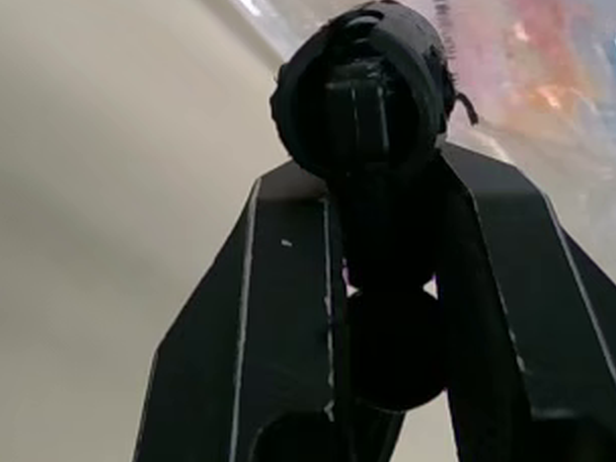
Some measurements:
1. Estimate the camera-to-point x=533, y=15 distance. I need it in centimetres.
Approx. 53.9 cm.
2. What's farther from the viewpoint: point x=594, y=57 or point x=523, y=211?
Point x=594, y=57.
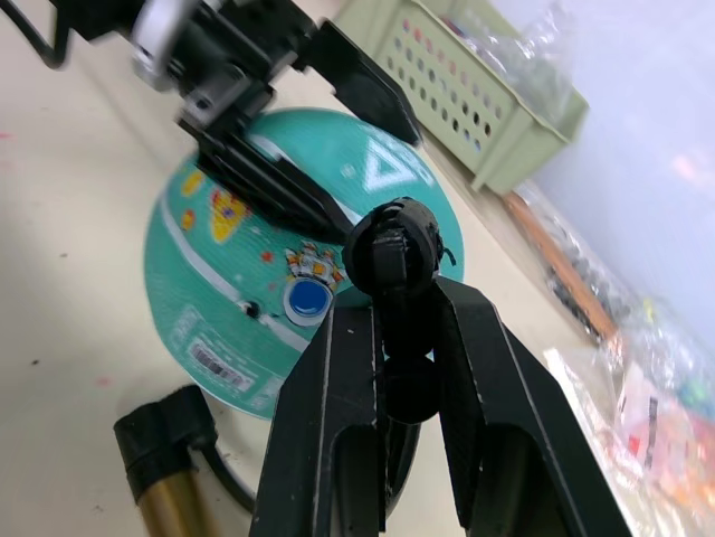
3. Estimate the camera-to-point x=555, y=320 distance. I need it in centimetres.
Approx. 52.8 cm.
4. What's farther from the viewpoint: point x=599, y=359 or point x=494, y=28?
Point x=494, y=28.
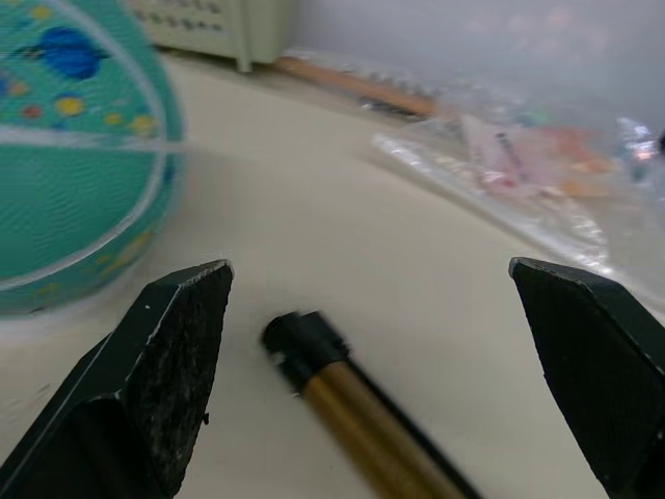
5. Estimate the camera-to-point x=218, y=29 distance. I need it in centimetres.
Approx. 47.2 cm.
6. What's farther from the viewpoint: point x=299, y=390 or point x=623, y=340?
Point x=299, y=390.
